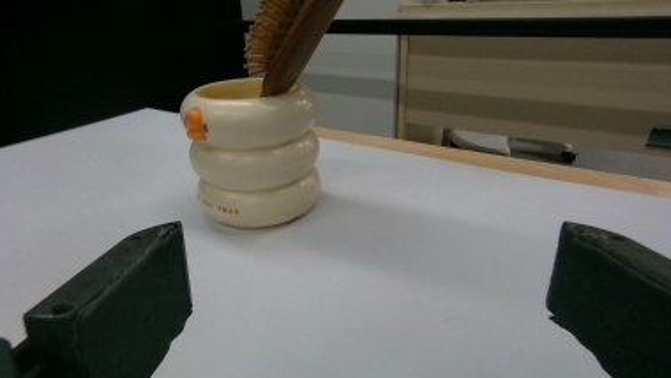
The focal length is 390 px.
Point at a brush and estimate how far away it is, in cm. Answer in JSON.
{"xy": [294, 22], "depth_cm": 23.3}
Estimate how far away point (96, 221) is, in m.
0.32
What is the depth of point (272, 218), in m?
0.29
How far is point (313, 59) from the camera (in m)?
1.57
